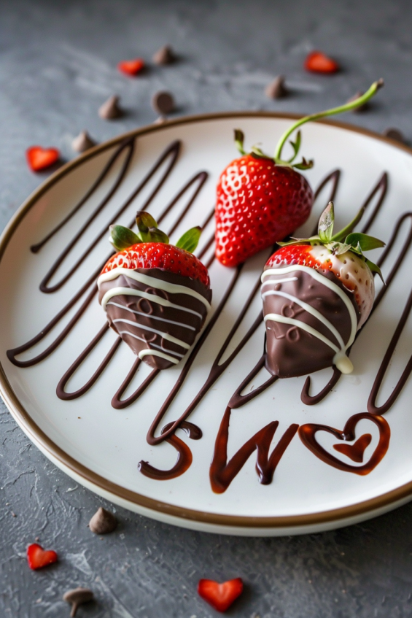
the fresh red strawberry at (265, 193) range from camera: 0.347 metres.
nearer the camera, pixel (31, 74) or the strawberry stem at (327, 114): The strawberry stem at (327, 114).
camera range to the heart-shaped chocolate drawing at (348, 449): 0.310 metres.
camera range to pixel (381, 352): 0.335 metres.
